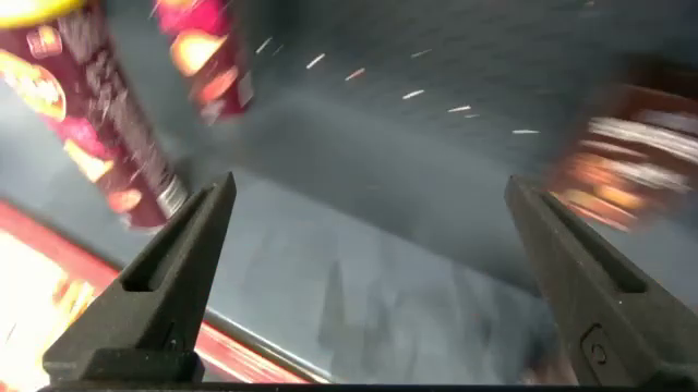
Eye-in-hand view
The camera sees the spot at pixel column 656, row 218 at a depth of 34 cm.
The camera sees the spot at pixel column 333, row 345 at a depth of 28 cm.
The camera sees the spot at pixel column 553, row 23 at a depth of 32 cm.
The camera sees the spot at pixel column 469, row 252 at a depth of 33 cm.
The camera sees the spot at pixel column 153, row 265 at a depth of 8 cm.
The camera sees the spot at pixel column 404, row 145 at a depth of 39 cm.
